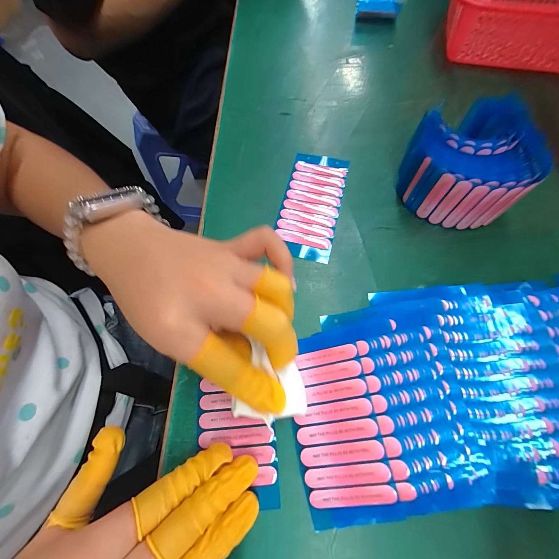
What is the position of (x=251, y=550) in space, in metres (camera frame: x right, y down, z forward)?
(-0.017, 0.163, 0.162)

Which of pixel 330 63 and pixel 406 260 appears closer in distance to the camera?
pixel 406 260

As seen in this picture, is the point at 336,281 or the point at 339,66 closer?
the point at 336,281

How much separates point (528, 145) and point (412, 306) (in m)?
0.15

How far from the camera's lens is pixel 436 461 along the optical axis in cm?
15.5

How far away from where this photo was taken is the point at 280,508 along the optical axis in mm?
169

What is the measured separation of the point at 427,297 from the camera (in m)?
0.20

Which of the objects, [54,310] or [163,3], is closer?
[54,310]

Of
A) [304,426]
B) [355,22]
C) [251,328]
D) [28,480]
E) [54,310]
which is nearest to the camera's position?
[251,328]

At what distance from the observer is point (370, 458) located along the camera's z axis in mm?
160

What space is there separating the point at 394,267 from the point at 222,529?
21.4cm

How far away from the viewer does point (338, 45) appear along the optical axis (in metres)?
0.35

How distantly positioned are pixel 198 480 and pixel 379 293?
0.590 ft

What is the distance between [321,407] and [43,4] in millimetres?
678

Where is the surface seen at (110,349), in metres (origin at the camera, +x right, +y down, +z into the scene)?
(-0.196, 0.081, 0.311)

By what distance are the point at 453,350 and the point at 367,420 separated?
74mm

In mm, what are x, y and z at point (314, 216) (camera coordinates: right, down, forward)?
(33, -59, 250)

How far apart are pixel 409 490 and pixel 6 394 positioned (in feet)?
0.91

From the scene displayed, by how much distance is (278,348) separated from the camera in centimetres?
14.6

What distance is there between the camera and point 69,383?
24.4 centimetres

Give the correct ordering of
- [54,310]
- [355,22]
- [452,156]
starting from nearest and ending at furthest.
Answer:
[452,156] → [54,310] → [355,22]

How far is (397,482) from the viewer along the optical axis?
0.15 metres

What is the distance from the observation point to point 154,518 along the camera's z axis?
14.6cm
